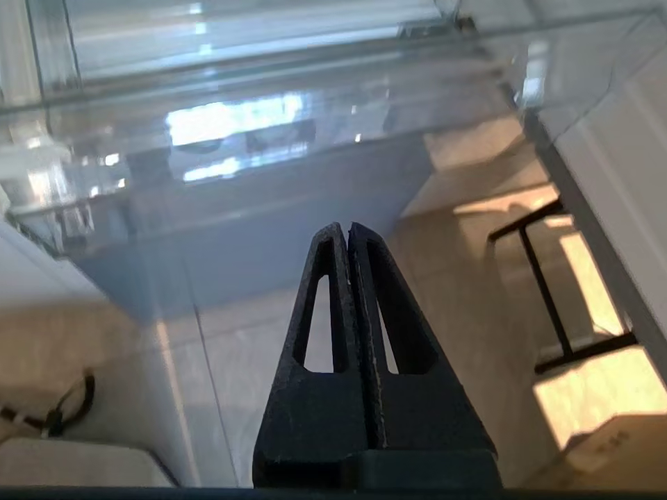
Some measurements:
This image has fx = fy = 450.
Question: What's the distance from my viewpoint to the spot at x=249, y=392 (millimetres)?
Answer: About 1113 millimetres.

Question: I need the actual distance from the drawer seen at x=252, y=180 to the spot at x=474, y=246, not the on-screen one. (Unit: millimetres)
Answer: About 998 millimetres.

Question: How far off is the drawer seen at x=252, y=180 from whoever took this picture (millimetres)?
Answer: About 611 millimetres.

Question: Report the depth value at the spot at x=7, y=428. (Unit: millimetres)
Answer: About 981 millimetres.

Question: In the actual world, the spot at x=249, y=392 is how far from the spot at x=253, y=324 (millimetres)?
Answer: About 172 millimetres.

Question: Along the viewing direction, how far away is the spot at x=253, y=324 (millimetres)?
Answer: About 1174 millimetres.

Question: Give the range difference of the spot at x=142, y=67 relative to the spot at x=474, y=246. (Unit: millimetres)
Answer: About -989 millimetres.

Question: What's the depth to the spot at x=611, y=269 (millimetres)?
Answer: About 453 millimetres.

